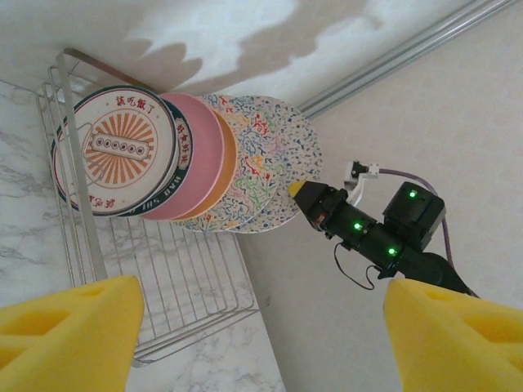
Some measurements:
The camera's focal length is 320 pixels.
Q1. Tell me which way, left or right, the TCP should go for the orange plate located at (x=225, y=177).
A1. left

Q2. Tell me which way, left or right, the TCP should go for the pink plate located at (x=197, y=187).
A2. left

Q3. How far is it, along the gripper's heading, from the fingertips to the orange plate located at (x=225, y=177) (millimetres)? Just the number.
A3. 357

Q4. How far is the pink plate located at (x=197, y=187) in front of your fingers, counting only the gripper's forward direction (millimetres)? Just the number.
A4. 322

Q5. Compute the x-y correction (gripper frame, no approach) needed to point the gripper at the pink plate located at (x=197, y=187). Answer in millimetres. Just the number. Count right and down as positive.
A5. -94, 138

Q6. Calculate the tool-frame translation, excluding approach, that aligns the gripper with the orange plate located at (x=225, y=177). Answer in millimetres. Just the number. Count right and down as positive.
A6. -59, 140

